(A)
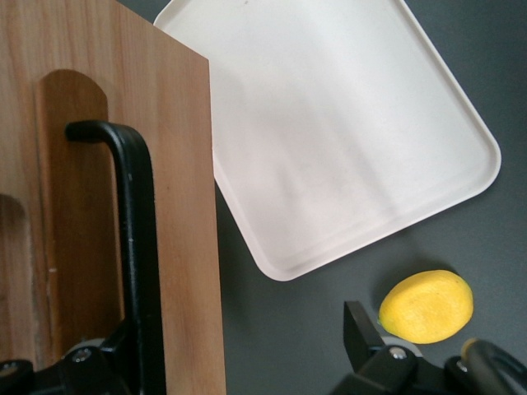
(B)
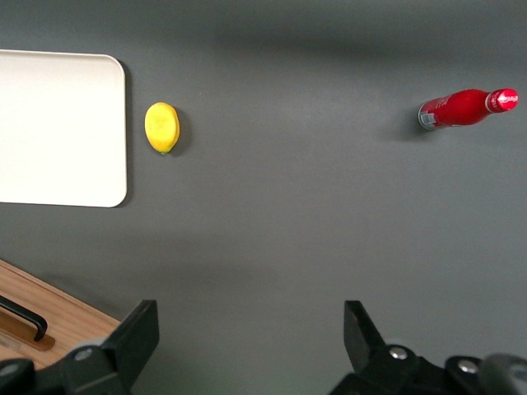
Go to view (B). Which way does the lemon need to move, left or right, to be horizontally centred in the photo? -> right
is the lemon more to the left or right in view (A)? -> right
